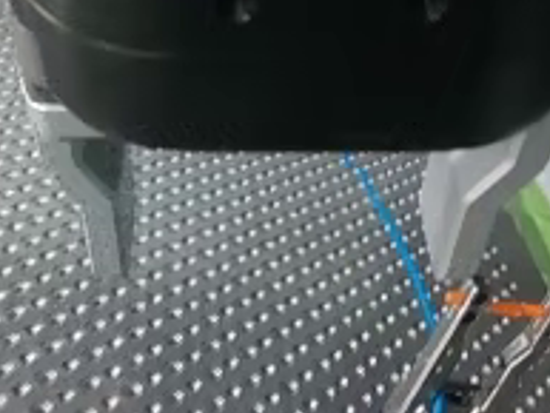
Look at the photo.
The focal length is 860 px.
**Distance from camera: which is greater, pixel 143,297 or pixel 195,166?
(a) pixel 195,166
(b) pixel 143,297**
a

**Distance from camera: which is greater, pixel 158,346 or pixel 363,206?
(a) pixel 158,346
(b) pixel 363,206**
b

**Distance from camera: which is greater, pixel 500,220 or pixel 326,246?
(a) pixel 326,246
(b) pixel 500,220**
b

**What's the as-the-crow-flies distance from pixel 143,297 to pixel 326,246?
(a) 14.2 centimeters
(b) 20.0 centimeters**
a

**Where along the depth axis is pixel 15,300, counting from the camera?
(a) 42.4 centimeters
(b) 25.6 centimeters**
a

